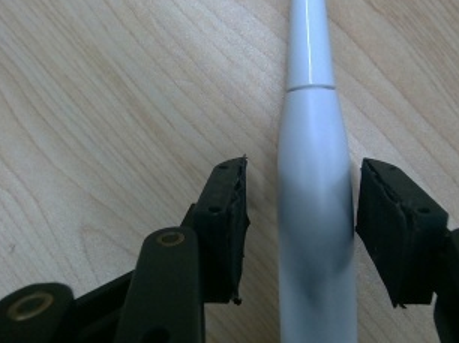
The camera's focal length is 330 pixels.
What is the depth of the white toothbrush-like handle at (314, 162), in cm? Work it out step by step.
Real size ≈ 2.0 cm
Opposite edges: (278, 163), (350, 162)
Size in pixels = √((350 - 278)² + (163 - 162)²) = 72 px
Distance = focal length · real size / size in pixels = 330 · 2.0 / 72 = 9.2 cm
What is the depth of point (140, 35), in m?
0.114
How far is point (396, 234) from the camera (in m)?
0.073
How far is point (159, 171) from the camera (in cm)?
11.6
